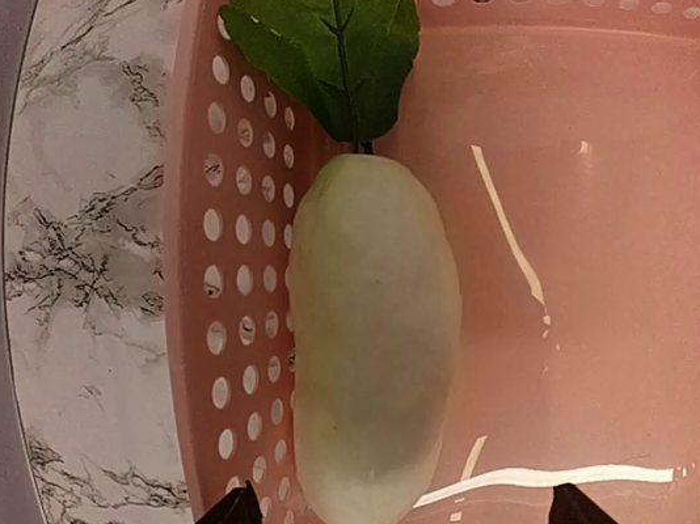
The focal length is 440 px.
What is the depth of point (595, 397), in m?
0.16
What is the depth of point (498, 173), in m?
0.16
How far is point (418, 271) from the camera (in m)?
0.12
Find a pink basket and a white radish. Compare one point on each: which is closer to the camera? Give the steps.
Pink basket: at (604, 132), depth ≈ 15.6 cm
White radish: at (374, 290), depth ≈ 12.1 cm
Depths: 12.1 < 15.6
Closer to the camera: white radish
